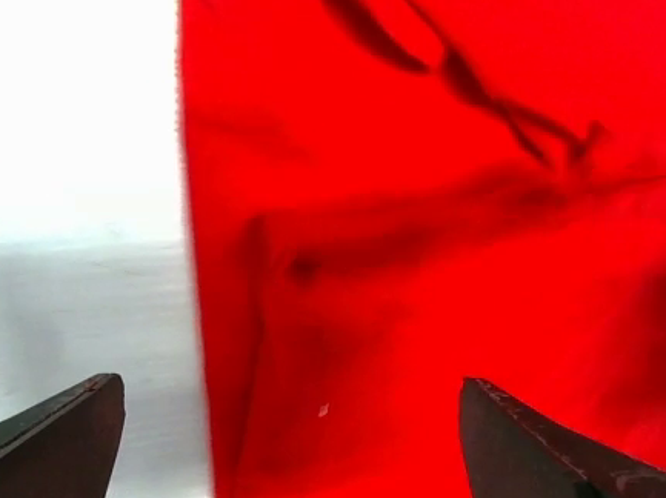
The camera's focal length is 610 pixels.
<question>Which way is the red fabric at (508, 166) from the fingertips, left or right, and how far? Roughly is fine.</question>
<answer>8 cm right.</answer>
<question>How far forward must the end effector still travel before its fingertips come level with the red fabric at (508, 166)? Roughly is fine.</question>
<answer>11 cm.</answer>
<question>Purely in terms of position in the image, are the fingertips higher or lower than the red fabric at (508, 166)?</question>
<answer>Lower.</answer>
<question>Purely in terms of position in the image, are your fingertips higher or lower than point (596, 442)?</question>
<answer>Higher.</answer>
